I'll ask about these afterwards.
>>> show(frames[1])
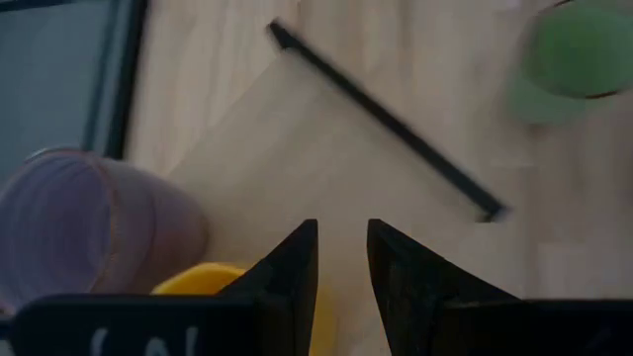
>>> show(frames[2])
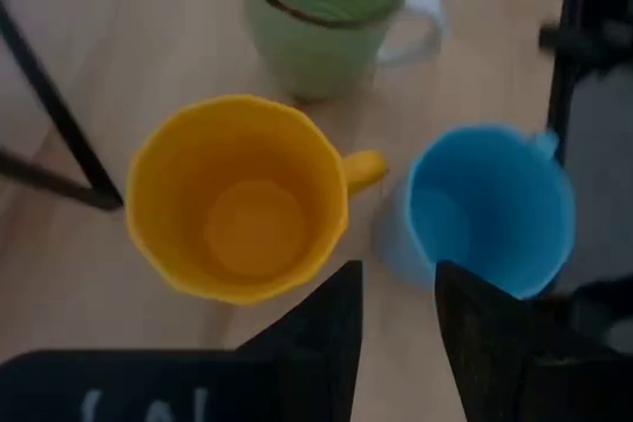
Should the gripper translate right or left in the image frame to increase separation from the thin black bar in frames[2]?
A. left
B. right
B. right
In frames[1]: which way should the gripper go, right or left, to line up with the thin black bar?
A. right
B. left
A. right
